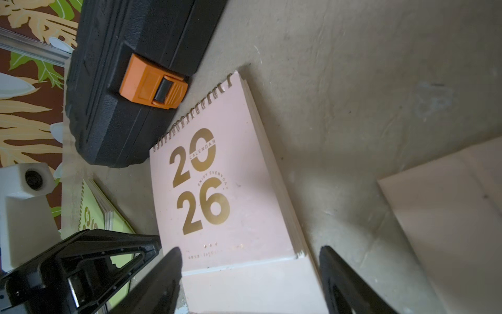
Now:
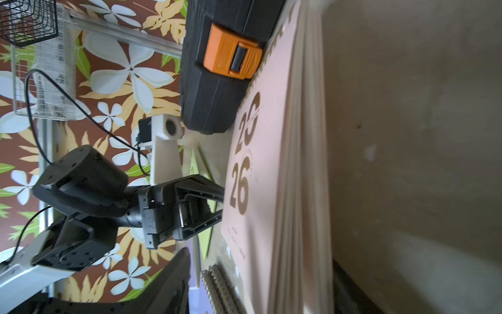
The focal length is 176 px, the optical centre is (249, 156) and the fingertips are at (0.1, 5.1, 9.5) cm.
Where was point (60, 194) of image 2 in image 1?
out of view
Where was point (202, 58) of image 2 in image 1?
[118, 86]
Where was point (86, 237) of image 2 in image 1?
out of view
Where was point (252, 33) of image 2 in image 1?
[177, 68]
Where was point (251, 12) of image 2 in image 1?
[178, 50]
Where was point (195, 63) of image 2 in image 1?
[107, 91]
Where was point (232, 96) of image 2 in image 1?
[155, 125]
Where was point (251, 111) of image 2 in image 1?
[195, 144]
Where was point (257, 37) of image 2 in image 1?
[181, 71]
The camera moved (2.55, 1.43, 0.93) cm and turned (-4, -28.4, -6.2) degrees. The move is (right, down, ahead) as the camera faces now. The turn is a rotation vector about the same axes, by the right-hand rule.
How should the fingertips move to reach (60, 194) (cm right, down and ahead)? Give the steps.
Same point in image 1: out of view, so can't triangulate
Depth by eye: about 19.7 cm
Right of the camera: about -21.2 cm
Down from the camera: about 3.9 cm
From the fingertips = (right, down, depth) - fingertips = (-21.2, 3.9, 19.7) - (0.1, 5.1, 9.5) = (-21.3, -1.2, 10.2) cm
Would closing now pinch that exact spot? no
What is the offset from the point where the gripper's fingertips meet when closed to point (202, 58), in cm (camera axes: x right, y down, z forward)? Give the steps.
Same point in image 1: (118, 86)
Lens distortion: small
Without the rotation = (118, 86) rotated by (4, 28.4, 6.2) degrees = (229, 78)
Parallax in x = 229 - 202 = 27 px
Pixels from centre = 229 - 249 = -20 px
Depth = (focal length * move right - pixels from centre * move ahead) / parallax = (176 * 2.55 - (-20) * 0.93) / 27 = (448.8 - (-18.6)) / 27 = 467.4 / 27 = 17.3 cm
Right of the camera: about -4.6 cm
Down from the camera: about -9.0 cm
From the fingertips = (right, down, depth) - fingertips = (-4.6, -9.0, 17.3) - (0.1, 5.1, 9.5) = (-4.7, -14.1, 7.8) cm
Would closing now pinch that exact spot? no
